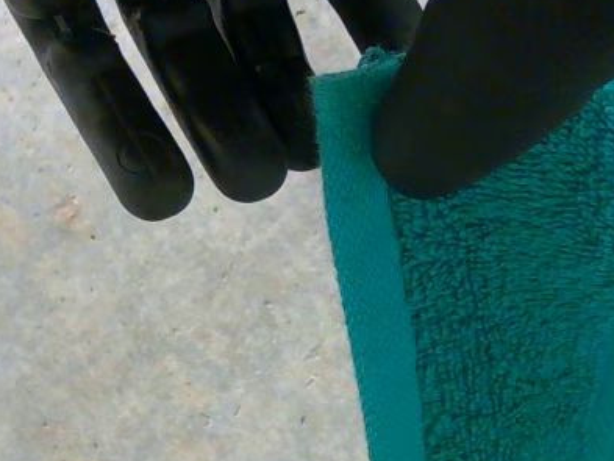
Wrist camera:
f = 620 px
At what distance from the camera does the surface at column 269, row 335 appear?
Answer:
62.4 cm
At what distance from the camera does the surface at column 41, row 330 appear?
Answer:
59.2 cm
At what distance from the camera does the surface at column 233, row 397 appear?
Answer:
61.1 cm
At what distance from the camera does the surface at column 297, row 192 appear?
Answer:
64.5 cm
